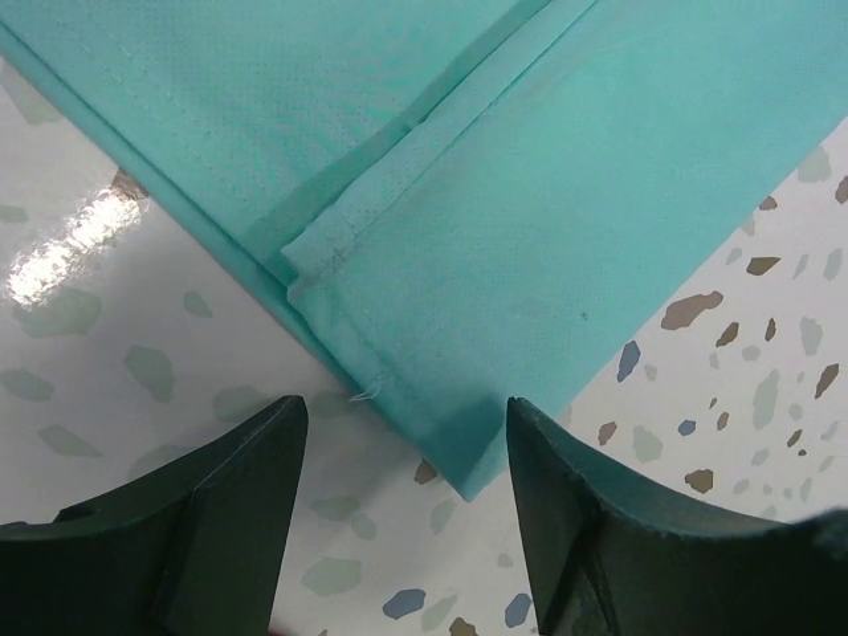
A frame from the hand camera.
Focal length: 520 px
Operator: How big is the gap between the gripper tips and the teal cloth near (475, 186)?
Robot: It measures 2.7 inches.
